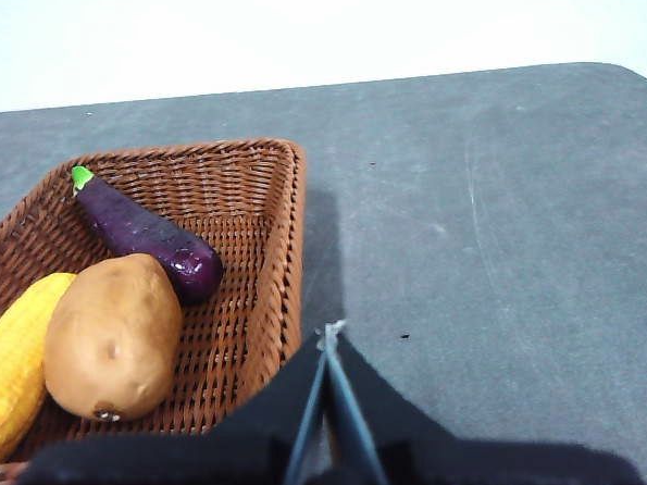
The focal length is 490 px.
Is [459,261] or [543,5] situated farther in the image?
[543,5]

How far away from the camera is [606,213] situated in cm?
37.7

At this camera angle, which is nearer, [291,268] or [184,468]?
[184,468]

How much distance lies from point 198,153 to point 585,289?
294 mm

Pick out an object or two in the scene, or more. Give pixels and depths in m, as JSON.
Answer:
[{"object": "eggplant", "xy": [145, 236], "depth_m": 0.309}, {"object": "potato", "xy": [114, 337], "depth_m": 0.221}, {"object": "corn", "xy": [8, 363], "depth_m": 0.226}]

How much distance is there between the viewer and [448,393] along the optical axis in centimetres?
25.5

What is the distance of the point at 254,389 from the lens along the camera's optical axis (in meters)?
0.21

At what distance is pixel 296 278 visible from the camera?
9.81 inches

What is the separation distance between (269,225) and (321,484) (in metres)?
0.32

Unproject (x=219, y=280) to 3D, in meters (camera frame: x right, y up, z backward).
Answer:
(-0.065, -0.023, -0.305)

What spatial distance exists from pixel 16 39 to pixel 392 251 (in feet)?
2.07

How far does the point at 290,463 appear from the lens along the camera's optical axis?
0.07 m

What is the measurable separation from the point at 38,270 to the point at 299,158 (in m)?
0.19

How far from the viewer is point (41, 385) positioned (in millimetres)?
230

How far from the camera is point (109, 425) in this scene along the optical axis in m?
0.25

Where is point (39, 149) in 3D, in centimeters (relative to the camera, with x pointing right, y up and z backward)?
(-33.6, 11.0, -59.2)

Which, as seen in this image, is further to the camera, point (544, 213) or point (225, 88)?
point (225, 88)

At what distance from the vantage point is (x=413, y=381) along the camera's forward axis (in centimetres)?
26.3
